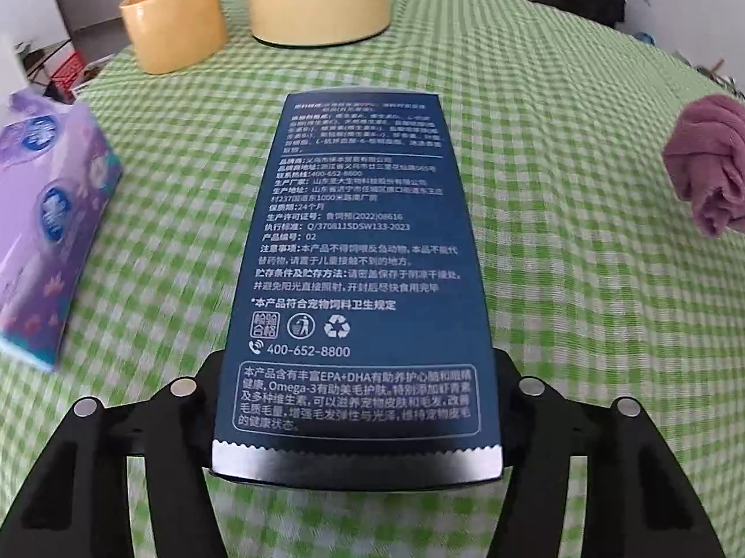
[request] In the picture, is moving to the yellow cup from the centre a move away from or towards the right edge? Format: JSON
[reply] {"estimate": "away from"}
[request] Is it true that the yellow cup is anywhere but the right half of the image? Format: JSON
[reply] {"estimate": "yes"}
